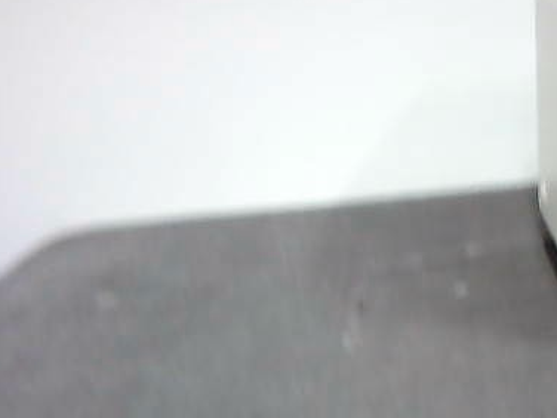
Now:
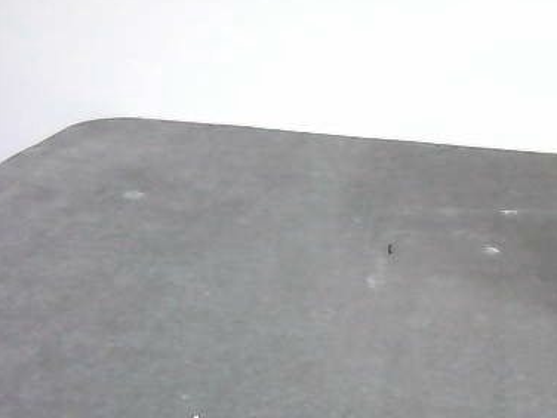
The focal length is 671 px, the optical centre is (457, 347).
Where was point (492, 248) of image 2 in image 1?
[460, 287]
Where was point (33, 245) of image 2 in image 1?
[13, 366]
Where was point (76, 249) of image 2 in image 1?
[55, 363]
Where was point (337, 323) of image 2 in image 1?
[317, 389]
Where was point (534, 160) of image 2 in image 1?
[490, 198]
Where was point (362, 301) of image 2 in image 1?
[339, 363]
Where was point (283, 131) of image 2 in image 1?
[245, 213]
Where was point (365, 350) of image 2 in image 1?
[347, 410]
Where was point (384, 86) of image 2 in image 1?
[334, 154]
